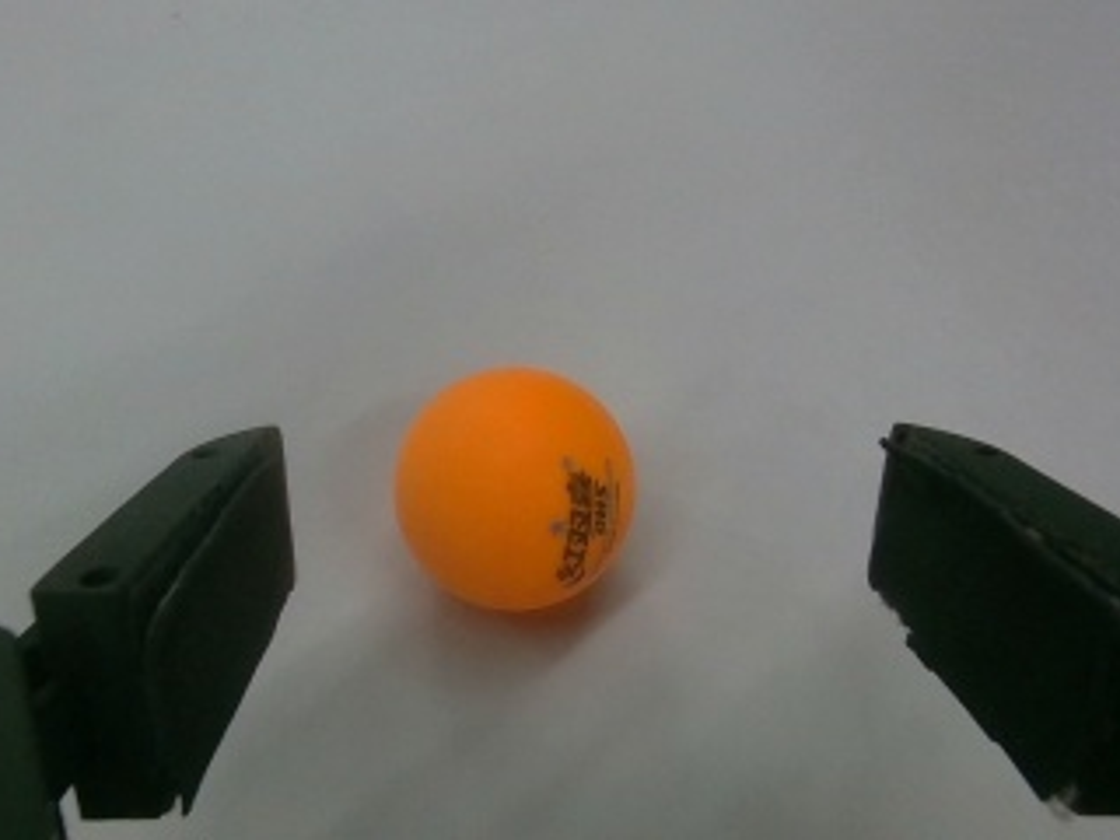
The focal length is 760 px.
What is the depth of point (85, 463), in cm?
14.5
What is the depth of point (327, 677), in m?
0.129
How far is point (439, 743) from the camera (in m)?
0.125
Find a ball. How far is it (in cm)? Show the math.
Pixel: (519, 484)
Edge pixels: (516, 365), (516, 614)
Span in the image = 614 - 365 = 249 px
Actual span: about 3.9 cm
Depth = focal length * actual span / span in the image = 760 * 3.9 / 249 = 11.9 cm
